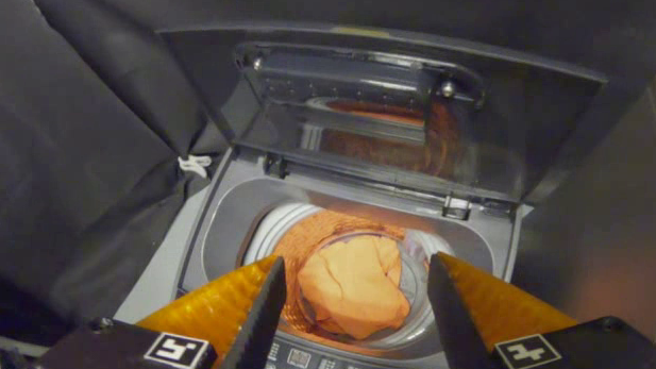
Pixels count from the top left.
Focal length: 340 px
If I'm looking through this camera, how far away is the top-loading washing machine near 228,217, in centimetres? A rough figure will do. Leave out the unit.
41
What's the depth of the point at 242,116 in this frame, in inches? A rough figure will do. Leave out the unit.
13
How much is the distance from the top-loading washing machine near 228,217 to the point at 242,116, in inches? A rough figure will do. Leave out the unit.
6
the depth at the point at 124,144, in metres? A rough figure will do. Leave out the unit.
0.99
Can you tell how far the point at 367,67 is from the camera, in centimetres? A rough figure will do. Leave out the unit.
21
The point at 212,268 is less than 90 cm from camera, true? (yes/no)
Yes
